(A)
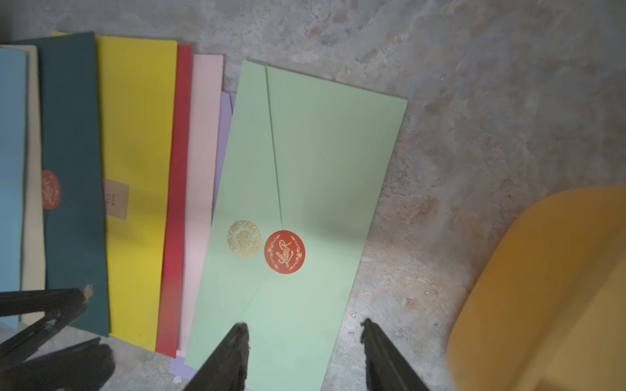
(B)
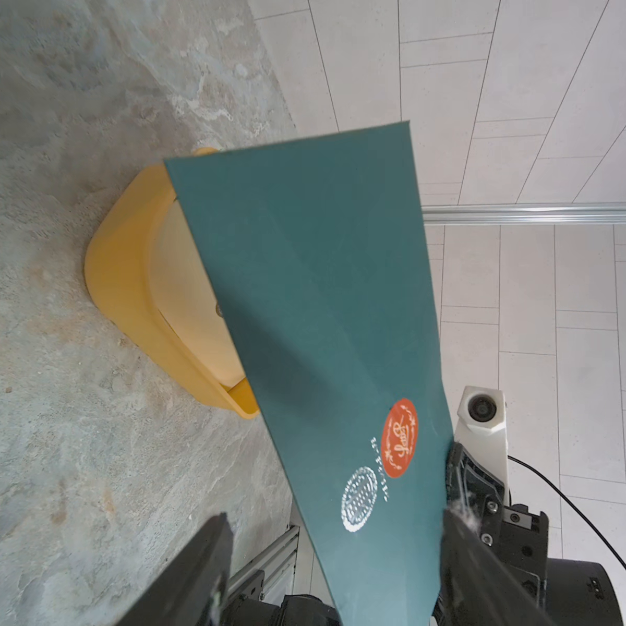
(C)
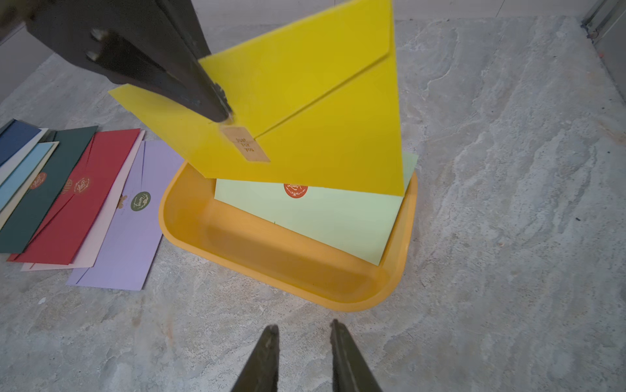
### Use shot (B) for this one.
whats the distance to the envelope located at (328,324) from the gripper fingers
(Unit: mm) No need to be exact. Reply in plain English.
Approximately 53 millimeters.

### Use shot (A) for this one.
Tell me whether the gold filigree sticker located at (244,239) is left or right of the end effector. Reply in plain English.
Left.

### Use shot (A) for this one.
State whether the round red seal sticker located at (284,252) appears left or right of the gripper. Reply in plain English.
I'd say left.

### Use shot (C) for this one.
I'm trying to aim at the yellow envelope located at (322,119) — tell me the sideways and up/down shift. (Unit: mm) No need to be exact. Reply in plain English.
The offset is 10 millimeters right and 73 millimeters up.

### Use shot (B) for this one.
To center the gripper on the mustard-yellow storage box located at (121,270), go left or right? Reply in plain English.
From what I can see, left.

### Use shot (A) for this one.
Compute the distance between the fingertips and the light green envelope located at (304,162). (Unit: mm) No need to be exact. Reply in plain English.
Around 100 millimeters to the light green envelope located at (304,162).

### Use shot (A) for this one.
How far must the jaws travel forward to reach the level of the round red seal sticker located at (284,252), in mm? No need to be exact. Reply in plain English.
70 millimeters more.

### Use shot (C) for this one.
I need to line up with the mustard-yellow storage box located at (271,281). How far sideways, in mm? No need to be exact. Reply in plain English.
I'd say 30 millimeters left.

